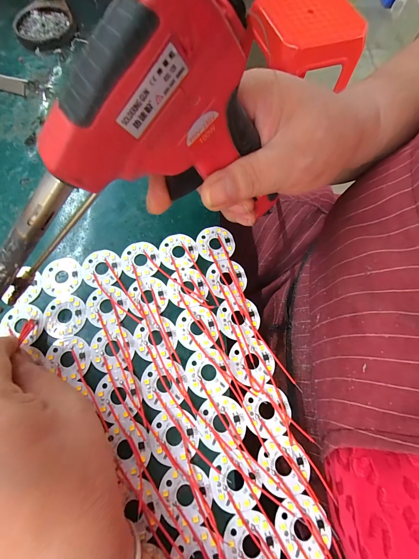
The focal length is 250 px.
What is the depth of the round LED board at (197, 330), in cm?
18.0
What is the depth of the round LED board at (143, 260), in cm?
19.8
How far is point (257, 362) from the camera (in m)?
0.171
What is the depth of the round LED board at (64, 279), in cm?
19.4
